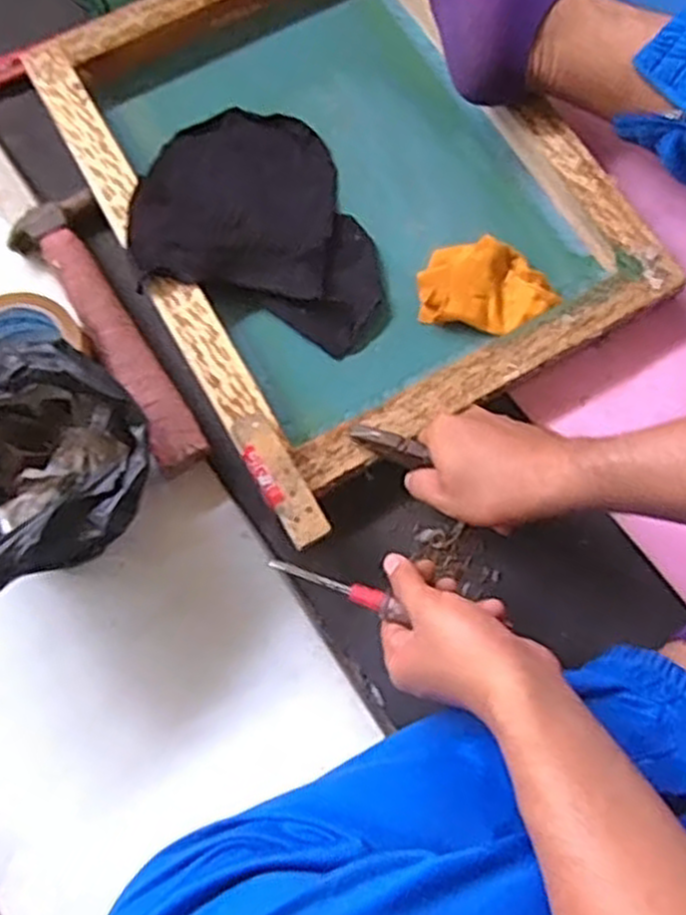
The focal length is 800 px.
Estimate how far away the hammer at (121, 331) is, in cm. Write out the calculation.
Opposite edges: (41, 203), (170, 471)
Actual span parallel to the image plane ≈ 24.3 cm
Span in the image = √((170 − 41)² + (471 − 203)²) = 297 px
Distance from the camera = focal length × actual span / span in the image = 800 × 24.3 / 297 = 65.5 cm
